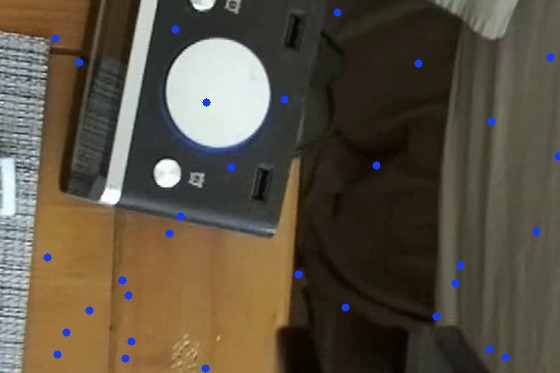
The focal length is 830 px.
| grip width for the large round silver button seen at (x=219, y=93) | 1.6in |
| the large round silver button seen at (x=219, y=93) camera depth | 12.1in |
